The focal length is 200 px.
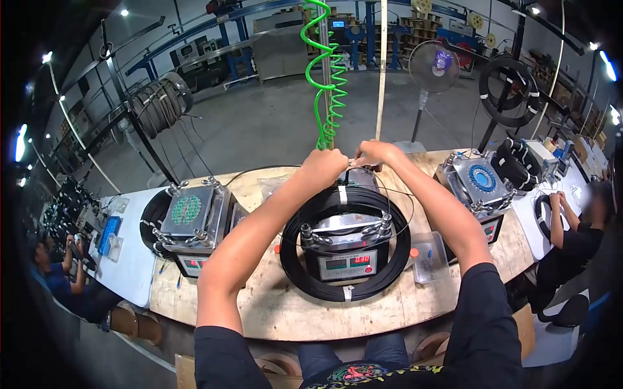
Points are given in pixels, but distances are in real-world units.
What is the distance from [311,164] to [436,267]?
0.57 meters

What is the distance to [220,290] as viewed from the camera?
0.22 m

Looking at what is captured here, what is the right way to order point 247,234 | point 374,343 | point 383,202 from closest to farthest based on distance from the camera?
point 247,234 < point 383,202 < point 374,343

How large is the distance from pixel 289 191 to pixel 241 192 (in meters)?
0.62

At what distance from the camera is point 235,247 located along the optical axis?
10.13 inches

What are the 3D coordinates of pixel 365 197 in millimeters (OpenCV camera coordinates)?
(85, 34, 414)

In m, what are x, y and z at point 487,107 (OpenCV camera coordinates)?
(0.821, -0.375, 0.705)

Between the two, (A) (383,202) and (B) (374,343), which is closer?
(A) (383,202)

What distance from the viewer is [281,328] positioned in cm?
49.9

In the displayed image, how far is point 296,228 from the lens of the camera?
16.71 inches

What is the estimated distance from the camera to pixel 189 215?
46.6 centimetres

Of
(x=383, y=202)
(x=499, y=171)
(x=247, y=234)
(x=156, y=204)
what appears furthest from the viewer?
(x=499, y=171)

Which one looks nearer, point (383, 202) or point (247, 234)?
point (247, 234)

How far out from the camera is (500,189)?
43.4cm

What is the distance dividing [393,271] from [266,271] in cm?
42.2

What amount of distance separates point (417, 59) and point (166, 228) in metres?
1.69

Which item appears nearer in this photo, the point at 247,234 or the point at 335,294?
the point at 247,234

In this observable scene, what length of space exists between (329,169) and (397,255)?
0.28 m

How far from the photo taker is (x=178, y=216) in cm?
46.4

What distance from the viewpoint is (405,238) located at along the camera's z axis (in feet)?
1.38

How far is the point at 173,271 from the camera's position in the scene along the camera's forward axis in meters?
0.62

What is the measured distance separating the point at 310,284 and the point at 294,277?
0.05 meters

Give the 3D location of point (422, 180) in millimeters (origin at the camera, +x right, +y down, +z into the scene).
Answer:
(186, -1, 349)
